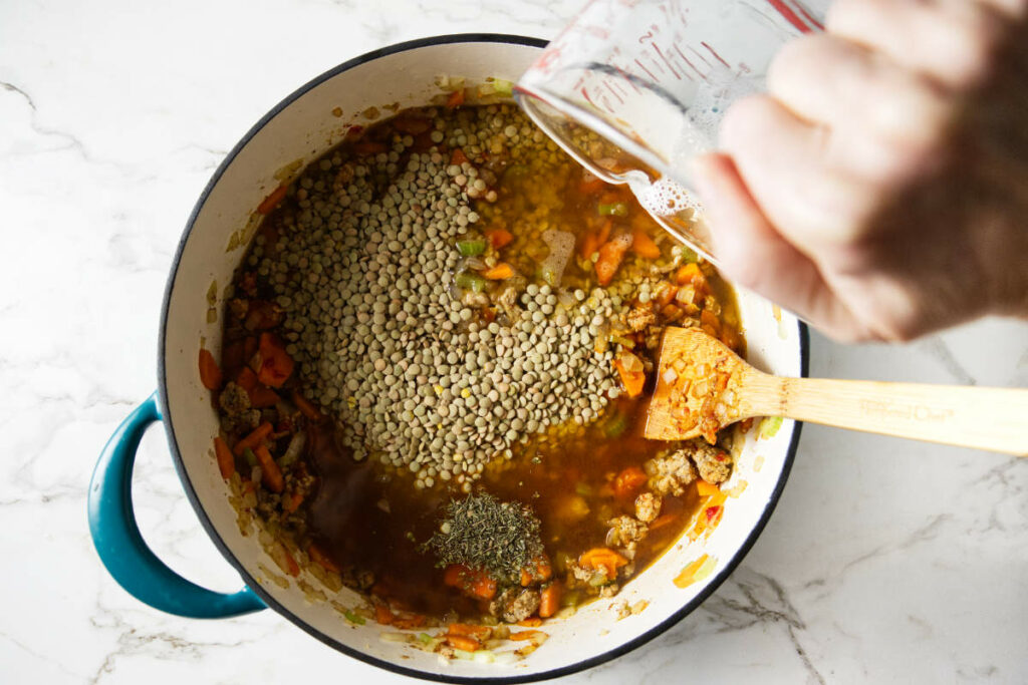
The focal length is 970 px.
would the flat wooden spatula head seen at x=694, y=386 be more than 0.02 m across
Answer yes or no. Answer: Yes.
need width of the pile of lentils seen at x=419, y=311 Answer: About 0.155 m.
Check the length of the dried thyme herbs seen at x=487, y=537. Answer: About 0.049 m, I think.
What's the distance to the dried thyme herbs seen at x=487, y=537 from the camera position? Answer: 0.436 m or so.
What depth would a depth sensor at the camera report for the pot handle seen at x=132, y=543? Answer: About 0.372 m.
